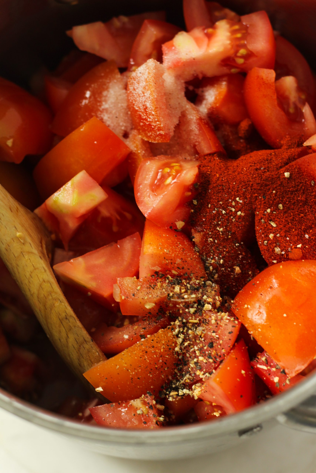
> Report the depth value at the diced tomato located at (x=222, y=48).
(a) 12 centimetres
(b) 21 centimetres
(c) 7 centimetres
(d) 37 centimetres
b
> Which one is closer up, the surface at (x=89, y=14) or the surface at (x=302, y=206)?
(a) the surface at (x=89, y=14)
(b) the surface at (x=302, y=206)
b
> What distance separates the surface at (x=202, y=88) from the camera?
(a) 37 centimetres
(b) 22 centimetres
b
> Quick one: depth of the surface at (x=133, y=225)?
(a) 22 centimetres
(b) 229 centimetres
(c) 104 centimetres
(d) 48 centimetres
a
